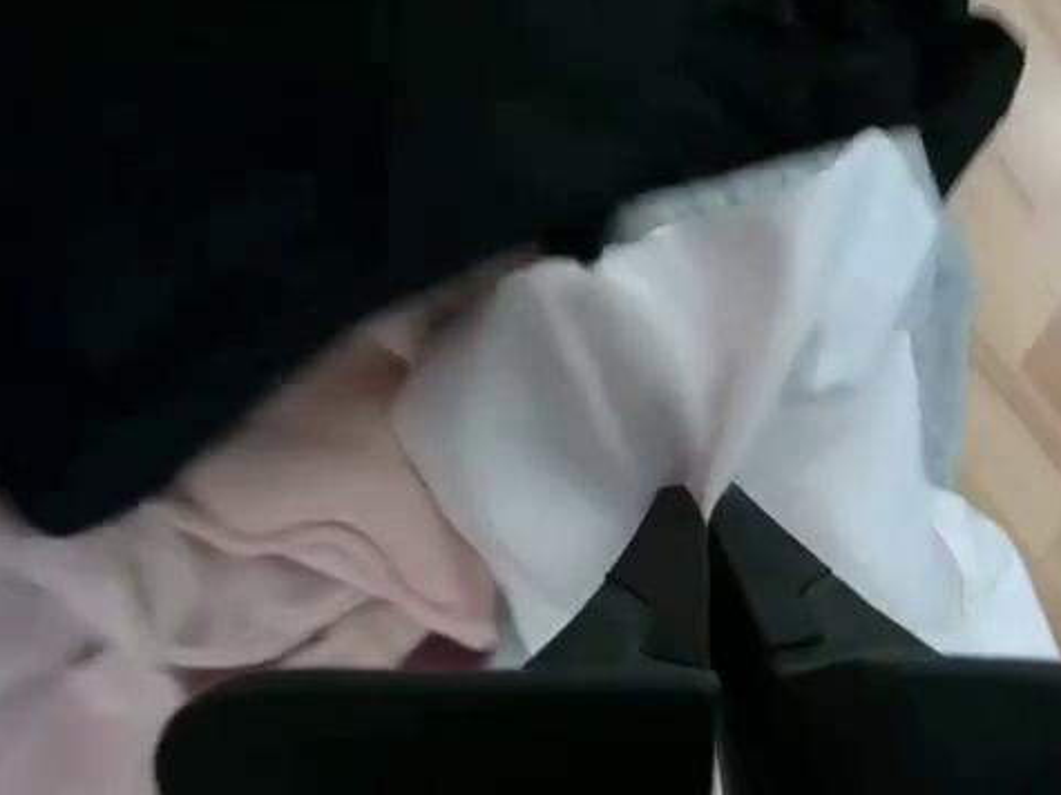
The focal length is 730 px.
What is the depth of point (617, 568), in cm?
7.7
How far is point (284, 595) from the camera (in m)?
0.134
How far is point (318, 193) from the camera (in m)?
0.083
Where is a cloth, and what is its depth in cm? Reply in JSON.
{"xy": [188, 188], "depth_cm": 7.9}
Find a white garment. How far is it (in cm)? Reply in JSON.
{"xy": [695, 362], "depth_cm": 11.6}
